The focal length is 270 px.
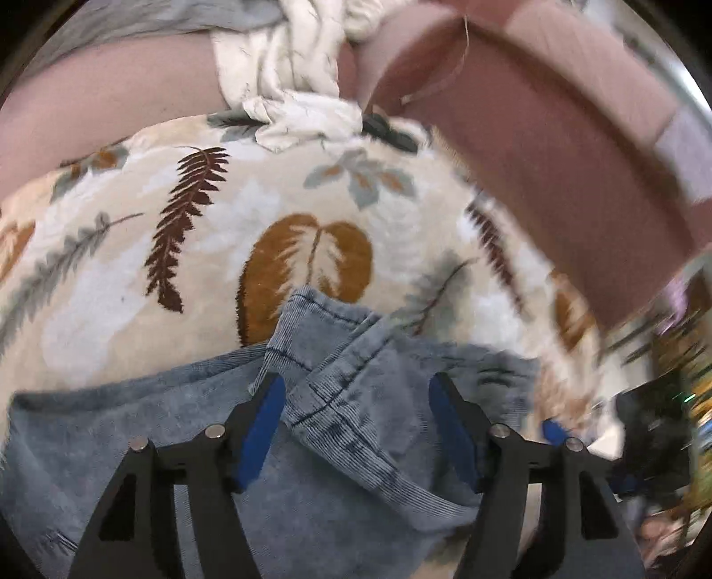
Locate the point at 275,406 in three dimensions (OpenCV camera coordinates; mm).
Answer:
(-31, 39, 98)

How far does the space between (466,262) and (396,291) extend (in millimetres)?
128

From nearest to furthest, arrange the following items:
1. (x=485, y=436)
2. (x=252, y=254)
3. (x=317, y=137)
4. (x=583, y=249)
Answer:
1. (x=485, y=436)
2. (x=252, y=254)
3. (x=317, y=137)
4. (x=583, y=249)

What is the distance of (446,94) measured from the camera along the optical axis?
0.467 metres

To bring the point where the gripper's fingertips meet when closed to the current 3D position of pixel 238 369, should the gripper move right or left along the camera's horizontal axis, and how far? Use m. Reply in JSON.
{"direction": "left", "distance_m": 0.075}

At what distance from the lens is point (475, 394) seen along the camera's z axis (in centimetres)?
18.8

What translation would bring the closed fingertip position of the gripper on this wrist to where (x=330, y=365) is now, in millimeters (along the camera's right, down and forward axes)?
(-13, -2, 20)

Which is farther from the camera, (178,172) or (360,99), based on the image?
(360,99)

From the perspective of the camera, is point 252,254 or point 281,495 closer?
point 281,495

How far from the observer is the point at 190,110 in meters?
0.268

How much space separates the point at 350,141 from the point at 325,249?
0.240m

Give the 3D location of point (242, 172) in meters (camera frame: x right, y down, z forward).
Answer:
(-0.128, -0.154, 0.265)

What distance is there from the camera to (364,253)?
262 mm

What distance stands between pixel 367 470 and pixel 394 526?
0.193ft

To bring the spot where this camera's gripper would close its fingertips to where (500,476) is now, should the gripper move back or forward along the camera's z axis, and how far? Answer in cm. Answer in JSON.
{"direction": "back", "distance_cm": 7.6}

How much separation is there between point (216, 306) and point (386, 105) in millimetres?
599

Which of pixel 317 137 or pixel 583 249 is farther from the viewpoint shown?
pixel 583 249

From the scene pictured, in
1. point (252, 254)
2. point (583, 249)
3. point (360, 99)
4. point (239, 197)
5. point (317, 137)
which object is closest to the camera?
point (252, 254)

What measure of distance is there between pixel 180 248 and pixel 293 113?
0.792ft

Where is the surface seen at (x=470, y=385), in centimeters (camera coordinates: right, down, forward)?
(9.0, 6.1, 19.4)

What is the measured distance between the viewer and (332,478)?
141 millimetres

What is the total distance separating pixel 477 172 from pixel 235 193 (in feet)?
1.513

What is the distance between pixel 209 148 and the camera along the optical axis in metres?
0.270

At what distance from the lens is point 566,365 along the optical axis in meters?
0.291

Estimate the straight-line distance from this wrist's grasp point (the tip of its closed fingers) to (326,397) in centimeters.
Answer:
2.2

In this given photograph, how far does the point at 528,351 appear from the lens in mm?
277

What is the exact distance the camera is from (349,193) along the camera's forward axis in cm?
30.4
